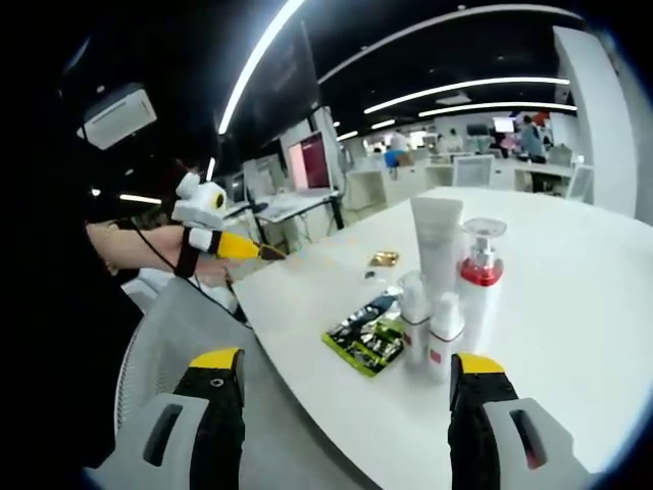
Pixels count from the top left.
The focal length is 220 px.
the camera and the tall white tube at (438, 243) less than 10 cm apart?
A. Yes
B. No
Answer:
B. No
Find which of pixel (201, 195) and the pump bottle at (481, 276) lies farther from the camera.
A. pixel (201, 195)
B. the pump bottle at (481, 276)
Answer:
A. pixel (201, 195)
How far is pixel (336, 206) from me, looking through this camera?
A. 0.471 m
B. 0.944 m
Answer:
B. 0.944 m
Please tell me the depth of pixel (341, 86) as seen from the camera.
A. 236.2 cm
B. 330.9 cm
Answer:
B. 330.9 cm
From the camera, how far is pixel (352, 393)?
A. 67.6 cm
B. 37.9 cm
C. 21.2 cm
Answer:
C. 21.2 cm
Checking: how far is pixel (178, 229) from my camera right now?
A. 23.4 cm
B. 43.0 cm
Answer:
A. 23.4 cm
